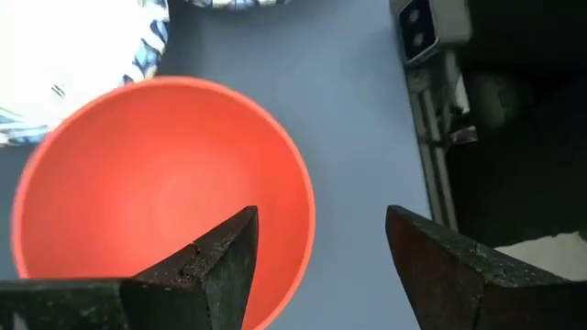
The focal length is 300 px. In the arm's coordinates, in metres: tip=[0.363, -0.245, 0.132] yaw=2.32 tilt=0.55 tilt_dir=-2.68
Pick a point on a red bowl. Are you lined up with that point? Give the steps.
Red bowl: pixel (171, 154)
Spot straight below the gripper: (293, 220)
Offset right in the image ~ -0.084 m
Offset up in the image ~ 0.049 m
Image right, in the arm's axes = (cos(yaw), sin(yaw)) = (cos(2.32), sin(2.32)) = (-0.681, 0.732)
Image up, in the arm's axes = (-sin(yaw), cos(yaw)) = (-0.732, -0.681)
Move = offset right * image right + offset up * image up = -0.084 * (-0.681, 0.732) + 0.049 * (-0.732, -0.681) = (0.021, -0.095) m
Goal = tip + move = (0.363, -0.245) + (0.021, -0.095) = (0.384, -0.340) m
Length of the move = sqrt(0.021**2 + (-0.095)**2) = 0.097 m
Lined up (within 0.02 m)? 0.097 >= 0.02, so no
